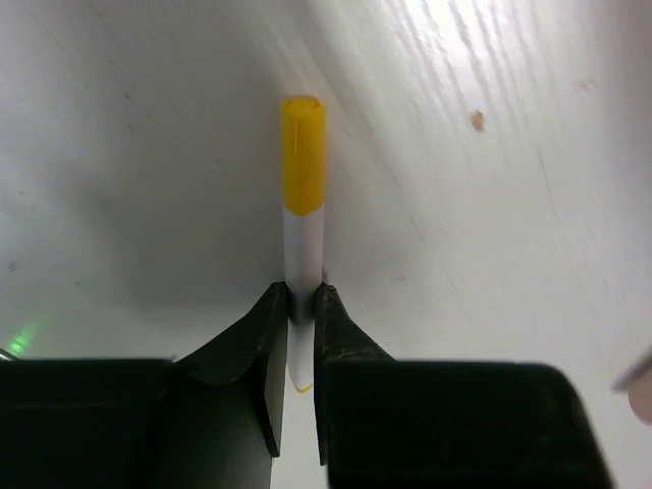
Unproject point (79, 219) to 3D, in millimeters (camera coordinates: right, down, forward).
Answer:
(-79, -10, 132)

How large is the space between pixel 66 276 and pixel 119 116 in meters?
0.070

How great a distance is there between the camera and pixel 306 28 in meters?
0.099

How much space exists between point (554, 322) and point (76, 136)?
0.190 metres

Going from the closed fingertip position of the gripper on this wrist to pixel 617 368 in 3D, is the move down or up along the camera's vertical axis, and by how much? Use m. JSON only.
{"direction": "down", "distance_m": 0.041}

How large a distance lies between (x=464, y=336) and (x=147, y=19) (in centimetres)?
16.0

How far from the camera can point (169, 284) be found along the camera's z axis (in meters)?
0.150

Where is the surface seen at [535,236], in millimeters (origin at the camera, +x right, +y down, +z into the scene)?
(77, -4, 141)

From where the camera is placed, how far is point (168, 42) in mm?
100

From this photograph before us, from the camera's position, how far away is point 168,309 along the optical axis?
158 millimetres

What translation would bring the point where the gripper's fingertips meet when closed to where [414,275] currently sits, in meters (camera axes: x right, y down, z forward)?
(0.041, -0.007, 0.001)

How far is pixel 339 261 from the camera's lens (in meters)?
0.145

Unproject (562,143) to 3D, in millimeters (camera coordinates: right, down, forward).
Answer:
(74, -32, 119)

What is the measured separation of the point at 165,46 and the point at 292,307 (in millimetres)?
93

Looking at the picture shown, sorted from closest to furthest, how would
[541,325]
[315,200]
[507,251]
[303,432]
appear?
[315,200]
[507,251]
[541,325]
[303,432]

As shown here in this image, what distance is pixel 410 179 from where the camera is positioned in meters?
0.126

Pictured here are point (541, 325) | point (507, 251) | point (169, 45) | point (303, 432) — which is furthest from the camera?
point (303, 432)

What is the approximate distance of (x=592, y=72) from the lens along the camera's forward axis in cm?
10.7

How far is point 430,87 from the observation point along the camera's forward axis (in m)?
0.109

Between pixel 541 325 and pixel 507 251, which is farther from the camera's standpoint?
pixel 541 325

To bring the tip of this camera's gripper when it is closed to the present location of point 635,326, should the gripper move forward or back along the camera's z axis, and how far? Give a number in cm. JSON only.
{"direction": "forward", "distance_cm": 2.2}

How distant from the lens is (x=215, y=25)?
9.8 centimetres

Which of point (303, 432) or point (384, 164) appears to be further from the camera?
point (303, 432)

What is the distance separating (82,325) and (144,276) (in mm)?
42

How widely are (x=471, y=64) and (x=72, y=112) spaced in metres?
0.110

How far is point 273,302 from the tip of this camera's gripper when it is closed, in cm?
3.0
